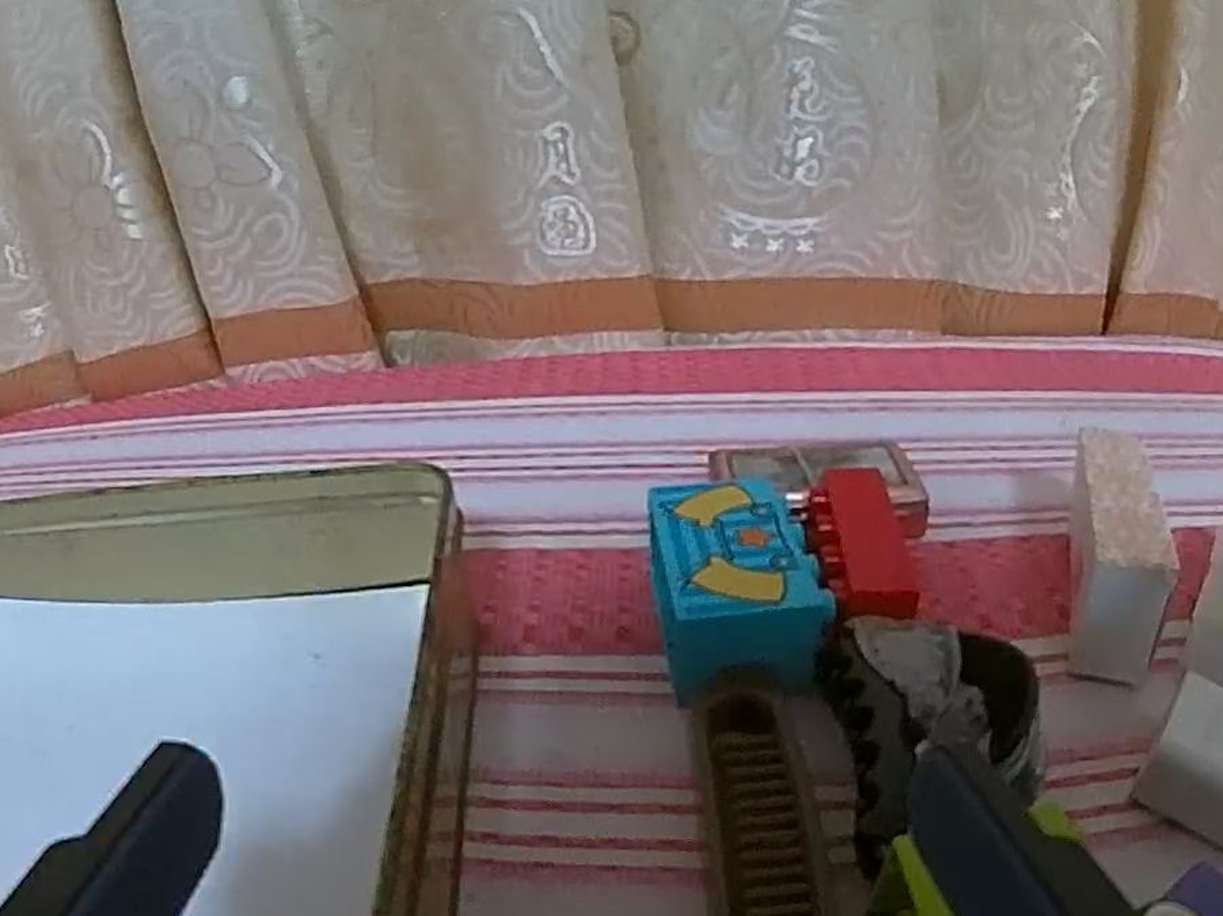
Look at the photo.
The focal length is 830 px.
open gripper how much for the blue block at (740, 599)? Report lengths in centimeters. 4.3 cm
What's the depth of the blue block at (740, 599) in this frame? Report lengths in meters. 0.208 m
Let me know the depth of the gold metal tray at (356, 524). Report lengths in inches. 9.3 in
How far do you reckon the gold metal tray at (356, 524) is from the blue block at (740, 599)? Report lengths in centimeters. 11.0 cm
